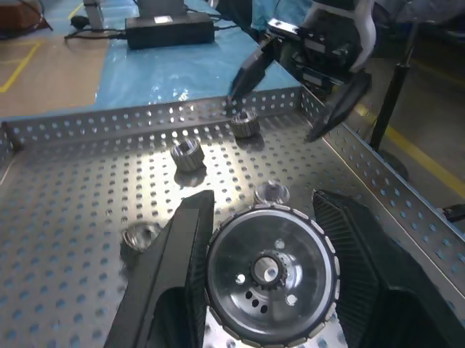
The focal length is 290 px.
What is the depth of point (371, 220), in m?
0.08
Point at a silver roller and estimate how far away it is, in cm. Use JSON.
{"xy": [187, 155], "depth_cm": 31.1}
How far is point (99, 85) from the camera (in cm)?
50.6
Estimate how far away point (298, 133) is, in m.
0.38
